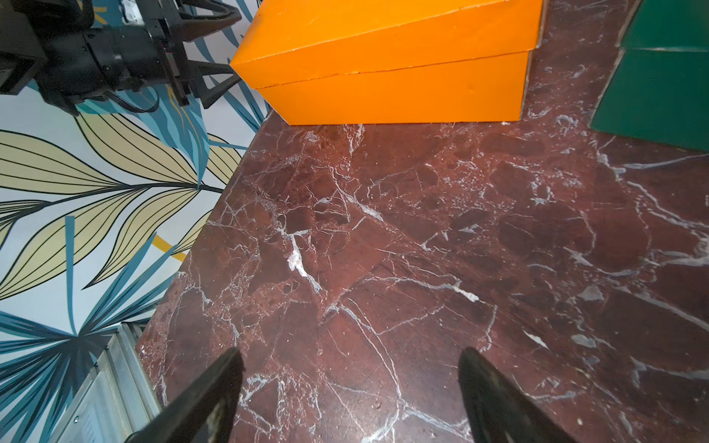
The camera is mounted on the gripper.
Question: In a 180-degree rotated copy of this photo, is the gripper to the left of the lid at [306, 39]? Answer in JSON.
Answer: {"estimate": "yes"}

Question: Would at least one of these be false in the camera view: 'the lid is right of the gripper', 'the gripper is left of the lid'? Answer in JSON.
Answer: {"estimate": "yes"}

